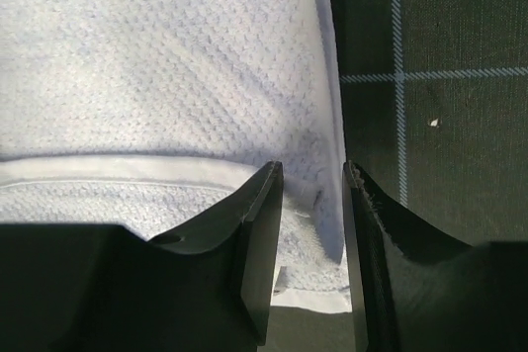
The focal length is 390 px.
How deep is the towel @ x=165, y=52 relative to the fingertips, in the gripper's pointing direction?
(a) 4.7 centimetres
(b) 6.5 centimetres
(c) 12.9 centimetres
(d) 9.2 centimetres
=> a
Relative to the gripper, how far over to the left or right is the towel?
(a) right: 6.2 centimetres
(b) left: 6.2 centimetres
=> b
